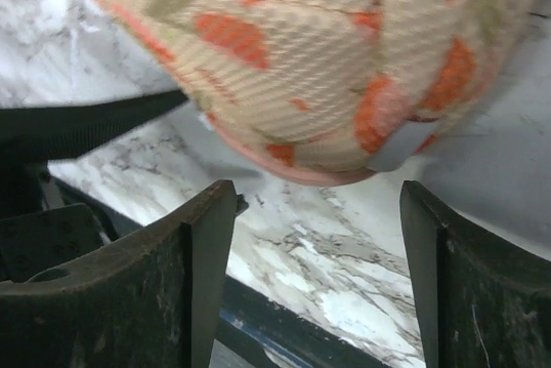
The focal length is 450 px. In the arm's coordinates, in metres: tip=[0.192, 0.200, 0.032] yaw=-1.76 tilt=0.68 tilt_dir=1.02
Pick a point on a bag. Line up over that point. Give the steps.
Bag: at (325, 2)
Where the gripper would land: (322, 183)
Offset right in the picture ≈ 0.014 m
Offset up in the picture ≈ 0.071 m
Picture right, in the arm's axes = (cos(yaw), sin(yaw)) = (cos(-1.76), sin(-1.76)) = (-0.188, -0.982)
Picture up, in the arm's axes = (-sin(yaw), cos(yaw)) = (0.982, -0.188)
Move = offset right · picture right + offset up · picture up = 0.014 · (-0.188, -0.982) + 0.071 · (0.982, -0.188) = (0.067, -0.027) m
New position = tip + move = (0.192, 0.200) + (0.067, -0.027) = (0.259, 0.173) m
Distance to move = √(0.067² + (-0.027)²) = 0.072 m
Lined up to begin with (within 0.02 m)? 0.072 ≥ 0.02, so no
